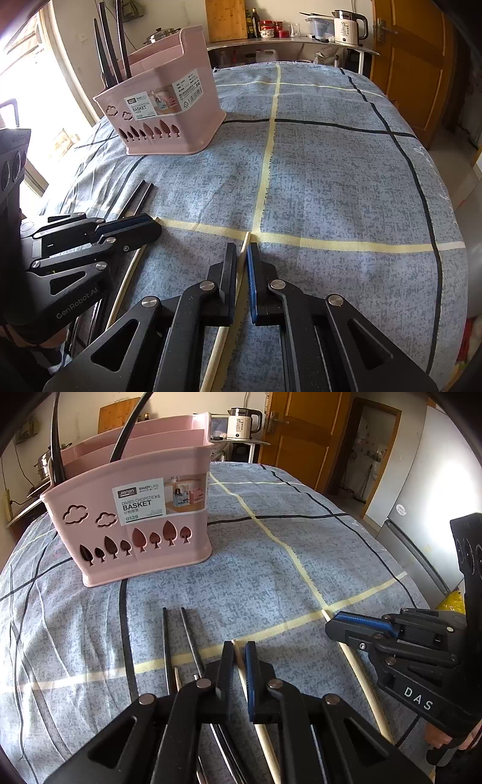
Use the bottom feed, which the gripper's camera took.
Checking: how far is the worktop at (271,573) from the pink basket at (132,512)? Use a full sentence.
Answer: The worktop at (271,573) and the pink basket at (132,512) sit about 13.2cm from each other.
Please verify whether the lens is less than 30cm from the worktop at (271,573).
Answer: Yes.
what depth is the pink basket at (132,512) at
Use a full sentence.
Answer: The camera sees the pink basket at (132,512) at a depth of 11.3cm.
